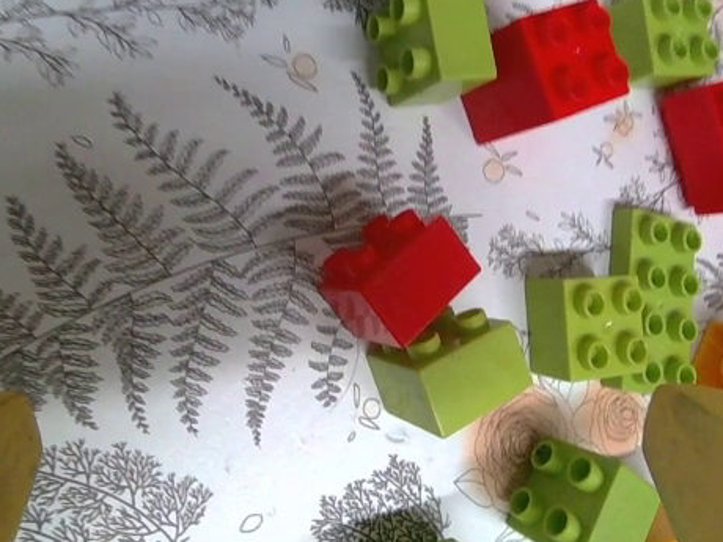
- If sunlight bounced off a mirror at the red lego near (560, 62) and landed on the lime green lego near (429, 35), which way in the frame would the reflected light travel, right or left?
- Left.
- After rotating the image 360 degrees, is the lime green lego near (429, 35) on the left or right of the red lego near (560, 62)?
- Left.
